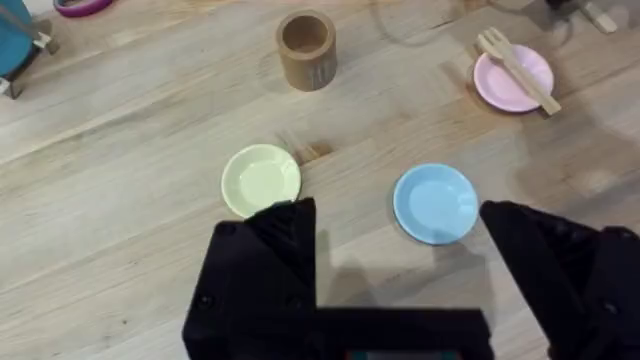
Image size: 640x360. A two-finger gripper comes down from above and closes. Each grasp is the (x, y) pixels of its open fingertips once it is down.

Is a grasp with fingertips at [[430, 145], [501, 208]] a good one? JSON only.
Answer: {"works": false, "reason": "slips"}

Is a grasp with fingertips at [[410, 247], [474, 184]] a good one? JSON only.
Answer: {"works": true}

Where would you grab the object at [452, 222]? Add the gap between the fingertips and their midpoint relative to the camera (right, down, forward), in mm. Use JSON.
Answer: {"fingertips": [[399, 172], [466, 240]], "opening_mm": 90, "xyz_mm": [112, 21, 355]}

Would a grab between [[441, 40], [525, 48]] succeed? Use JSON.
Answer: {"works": false, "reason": "finger_hits_object"}

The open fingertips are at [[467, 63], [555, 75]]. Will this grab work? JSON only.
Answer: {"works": true}

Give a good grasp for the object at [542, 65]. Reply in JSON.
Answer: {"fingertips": [[466, 71], [554, 90]]}

